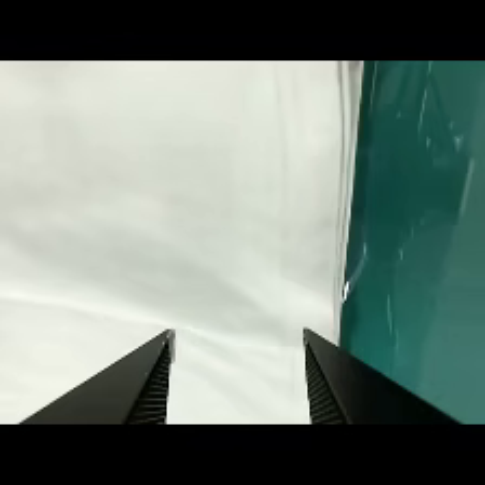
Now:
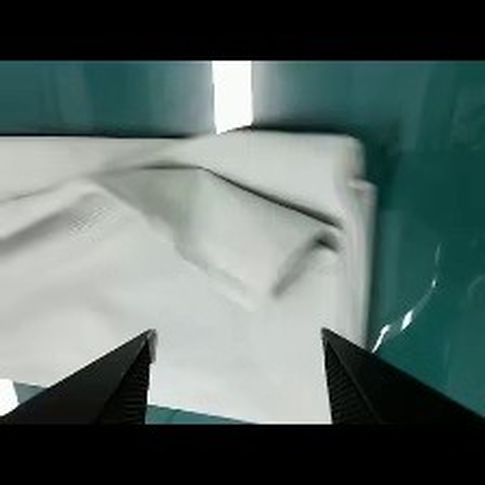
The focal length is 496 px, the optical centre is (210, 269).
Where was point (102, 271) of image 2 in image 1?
[70, 290]
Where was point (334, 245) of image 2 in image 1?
moved
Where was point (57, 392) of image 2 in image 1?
on the gripper
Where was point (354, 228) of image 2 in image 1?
moved
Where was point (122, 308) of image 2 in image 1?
[95, 329]
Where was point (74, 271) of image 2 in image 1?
[36, 290]
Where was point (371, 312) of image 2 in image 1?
moved
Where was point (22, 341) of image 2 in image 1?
out of view
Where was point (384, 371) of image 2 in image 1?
on the gripper
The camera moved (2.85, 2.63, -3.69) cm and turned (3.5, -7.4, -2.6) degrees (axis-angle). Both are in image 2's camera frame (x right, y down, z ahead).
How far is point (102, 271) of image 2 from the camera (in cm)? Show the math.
In image 1: (70, 290)
Lens distortion: small
Corrected for the turn = (70, 290) rotated by (-3.5, 7.4, 2.6) degrees = (135, 315)
Parallax in y = 315 - 271 = 44 px
Pixels from centre = 315 - 269 = 46 px
Depth = (focal length * move down - pixels from centre * move ahead) / parallax = (496 * 2.63 - 46 * (-3.69)) / 44 = (1304.48 - (-169.74)) / 44 = 1474.22 / 44 = 33.5 cm
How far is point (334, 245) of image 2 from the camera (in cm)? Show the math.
In image 1: it moved, so can't triangulate
Estimated depth: about 27.3 cm
